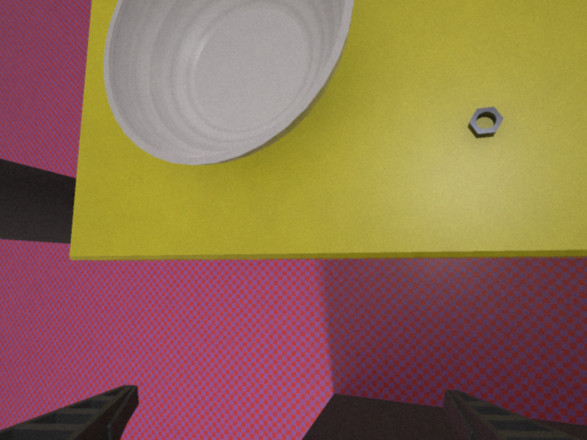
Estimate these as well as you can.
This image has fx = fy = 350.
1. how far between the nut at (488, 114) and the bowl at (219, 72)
12.1 cm
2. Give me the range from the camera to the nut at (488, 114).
12.8 cm
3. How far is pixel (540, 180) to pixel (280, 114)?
10.3 cm
